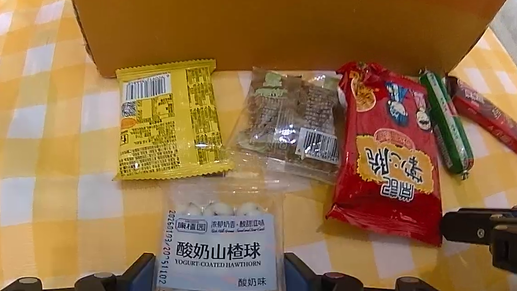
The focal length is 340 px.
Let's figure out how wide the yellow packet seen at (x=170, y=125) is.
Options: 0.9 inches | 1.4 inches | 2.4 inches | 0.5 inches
2.4 inches
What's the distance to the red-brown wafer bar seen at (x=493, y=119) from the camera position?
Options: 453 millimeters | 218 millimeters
218 millimeters
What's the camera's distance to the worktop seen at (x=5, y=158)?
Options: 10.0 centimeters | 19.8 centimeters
19.8 centimeters
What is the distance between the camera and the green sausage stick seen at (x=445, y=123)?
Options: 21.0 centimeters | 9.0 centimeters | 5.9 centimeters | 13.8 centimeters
21.0 centimeters
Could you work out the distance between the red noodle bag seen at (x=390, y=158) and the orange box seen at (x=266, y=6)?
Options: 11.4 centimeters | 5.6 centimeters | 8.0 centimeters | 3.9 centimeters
11.4 centimeters
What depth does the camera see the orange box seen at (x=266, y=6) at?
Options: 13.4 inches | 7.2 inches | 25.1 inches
7.2 inches
